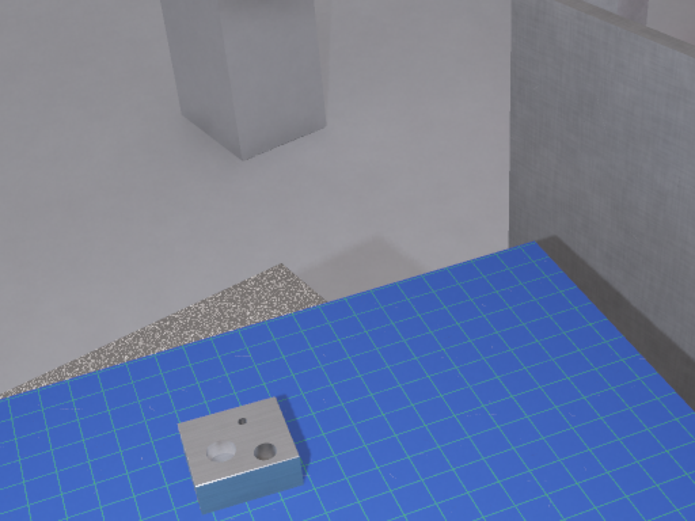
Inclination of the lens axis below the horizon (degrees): 36 deg
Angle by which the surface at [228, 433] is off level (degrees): 1 deg
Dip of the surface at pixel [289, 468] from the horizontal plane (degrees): 90 deg
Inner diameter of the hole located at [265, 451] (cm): 2 centimetres
